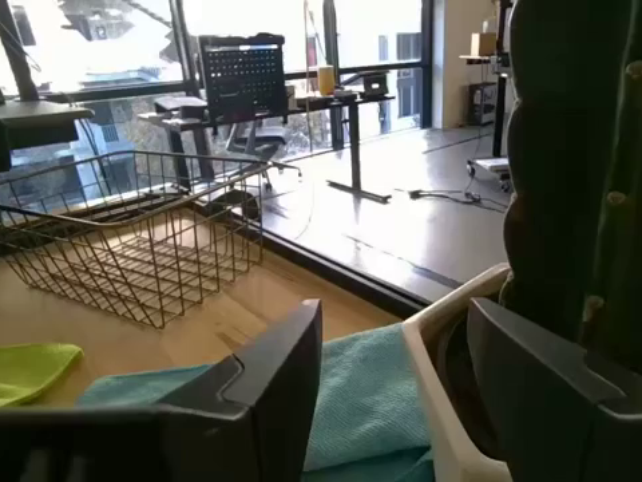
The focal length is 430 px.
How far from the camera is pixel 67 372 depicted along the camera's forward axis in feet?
1.267

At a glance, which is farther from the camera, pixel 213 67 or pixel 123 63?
pixel 123 63

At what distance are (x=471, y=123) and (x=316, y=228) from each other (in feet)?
11.335

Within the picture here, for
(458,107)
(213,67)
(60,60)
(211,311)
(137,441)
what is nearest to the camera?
(137,441)

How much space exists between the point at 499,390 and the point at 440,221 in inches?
110.91

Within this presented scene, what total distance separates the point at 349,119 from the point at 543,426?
10.951 ft

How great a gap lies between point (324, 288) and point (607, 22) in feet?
1.319

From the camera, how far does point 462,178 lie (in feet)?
11.634

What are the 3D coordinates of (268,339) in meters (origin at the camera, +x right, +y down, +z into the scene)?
(-0.010, 0.018, 0.082)

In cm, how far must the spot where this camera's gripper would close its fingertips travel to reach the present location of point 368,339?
23.2

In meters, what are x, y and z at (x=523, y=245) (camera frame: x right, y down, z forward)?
(0.065, 0.001, 0.134)

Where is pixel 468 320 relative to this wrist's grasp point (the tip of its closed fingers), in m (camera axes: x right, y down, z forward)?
(0.016, 0.001, -0.004)

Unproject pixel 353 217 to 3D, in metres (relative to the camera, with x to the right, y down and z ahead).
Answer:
(0.231, -0.161, 2.992)

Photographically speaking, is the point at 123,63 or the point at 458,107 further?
the point at 458,107

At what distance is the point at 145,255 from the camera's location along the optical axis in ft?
1.996

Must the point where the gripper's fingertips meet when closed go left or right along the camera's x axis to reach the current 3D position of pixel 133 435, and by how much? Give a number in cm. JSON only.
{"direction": "left", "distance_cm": 3.5}

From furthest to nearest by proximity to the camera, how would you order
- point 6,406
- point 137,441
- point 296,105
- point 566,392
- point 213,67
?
point 296,105 → point 213,67 → point 6,406 → point 566,392 → point 137,441

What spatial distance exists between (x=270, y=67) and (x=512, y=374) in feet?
8.514

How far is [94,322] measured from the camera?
18.09 inches

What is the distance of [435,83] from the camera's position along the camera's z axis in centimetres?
492.7

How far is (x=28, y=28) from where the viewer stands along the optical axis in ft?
9.608

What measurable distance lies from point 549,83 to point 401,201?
10.331ft

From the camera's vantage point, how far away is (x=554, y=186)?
0.395ft

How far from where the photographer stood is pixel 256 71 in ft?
7.919

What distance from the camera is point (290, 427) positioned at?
2.97 inches

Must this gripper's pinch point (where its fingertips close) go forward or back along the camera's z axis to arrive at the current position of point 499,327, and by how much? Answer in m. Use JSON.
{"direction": "back", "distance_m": 0.024}

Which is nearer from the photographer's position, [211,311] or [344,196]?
[211,311]
